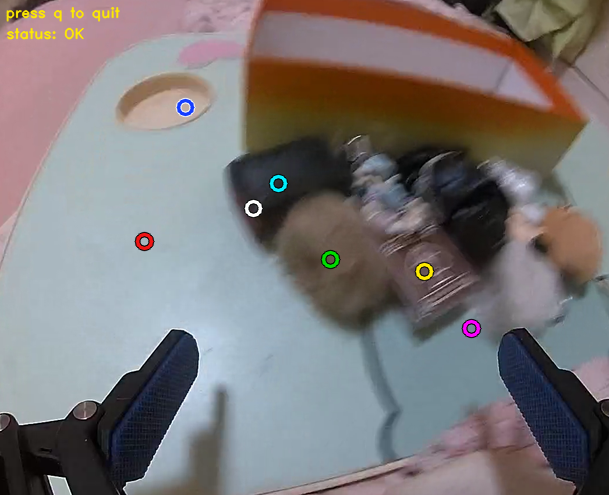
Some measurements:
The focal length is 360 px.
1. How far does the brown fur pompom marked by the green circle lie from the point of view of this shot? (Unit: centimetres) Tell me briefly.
15.1 cm from the camera.
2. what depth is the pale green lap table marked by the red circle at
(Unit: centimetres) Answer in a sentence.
The camera is 17.9 cm from the pale green lap table marked by the red circle.
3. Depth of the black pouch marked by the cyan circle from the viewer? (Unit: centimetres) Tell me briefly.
Roughly 17.2 cm.
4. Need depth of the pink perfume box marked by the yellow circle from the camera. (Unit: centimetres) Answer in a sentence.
The pink perfume box marked by the yellow circle sits about 16.2 cm away.
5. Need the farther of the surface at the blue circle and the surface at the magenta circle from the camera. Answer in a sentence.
The surface at the blue circle sits farther back.
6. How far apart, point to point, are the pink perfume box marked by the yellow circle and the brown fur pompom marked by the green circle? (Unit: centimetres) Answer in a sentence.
It's about 4.7 cm.
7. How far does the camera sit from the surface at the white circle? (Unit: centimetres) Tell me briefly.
16.9 cm, roughly.
